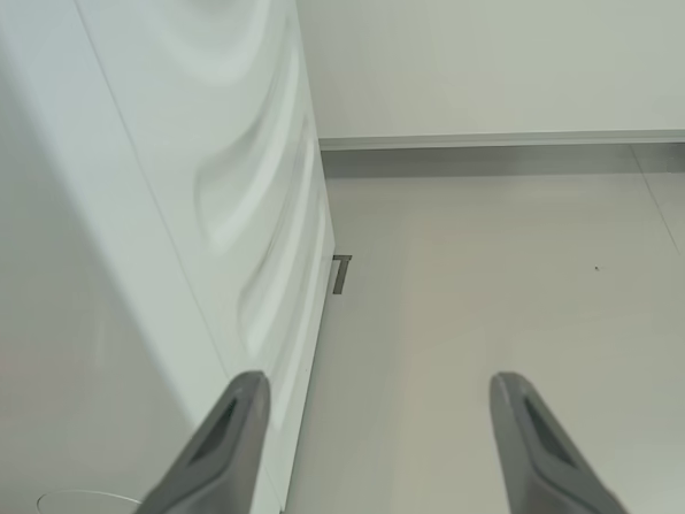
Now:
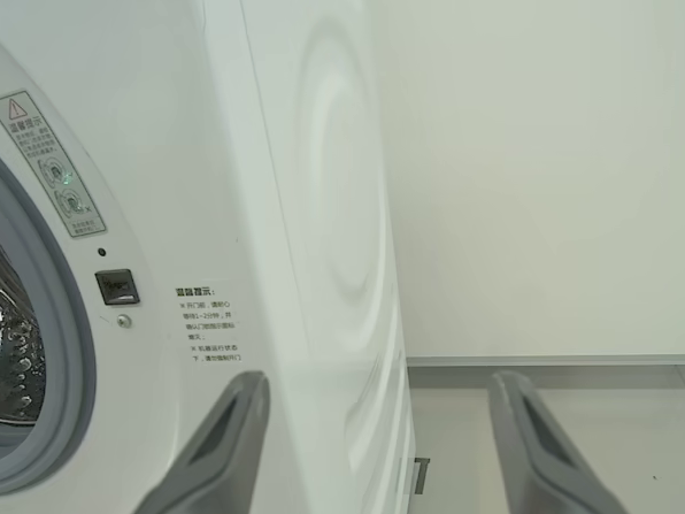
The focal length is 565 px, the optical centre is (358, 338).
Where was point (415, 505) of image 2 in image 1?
[332, 304]
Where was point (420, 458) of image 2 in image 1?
[339, 255]
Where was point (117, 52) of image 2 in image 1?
out of view
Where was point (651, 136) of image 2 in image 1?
out of view
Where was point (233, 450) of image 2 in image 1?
on the gripper
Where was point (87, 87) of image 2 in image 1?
out of view
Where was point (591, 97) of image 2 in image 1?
out of view
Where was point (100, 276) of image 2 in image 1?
out of view
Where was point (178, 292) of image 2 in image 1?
out of view
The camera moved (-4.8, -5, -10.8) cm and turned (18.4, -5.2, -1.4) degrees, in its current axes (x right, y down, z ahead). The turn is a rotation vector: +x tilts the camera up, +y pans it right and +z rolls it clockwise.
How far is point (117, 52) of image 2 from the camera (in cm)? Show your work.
In image 1: out of view, so can't triangulate
Depth ≈ 23.8 cm
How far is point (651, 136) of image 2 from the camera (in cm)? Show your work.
In image 1: out of view, so can't triangulate
Depth ≈ 73.4 cm
